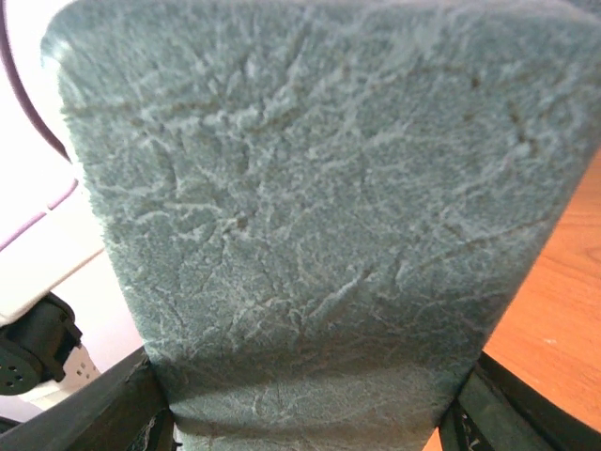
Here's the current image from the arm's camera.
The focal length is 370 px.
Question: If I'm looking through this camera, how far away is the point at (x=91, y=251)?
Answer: About 33 cm.

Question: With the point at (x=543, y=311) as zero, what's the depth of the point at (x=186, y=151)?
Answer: About -28 cm.

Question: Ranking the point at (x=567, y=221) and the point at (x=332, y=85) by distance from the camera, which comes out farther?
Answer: The point at (x=567, y=221).

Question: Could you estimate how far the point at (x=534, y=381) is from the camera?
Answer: About 30 cm.

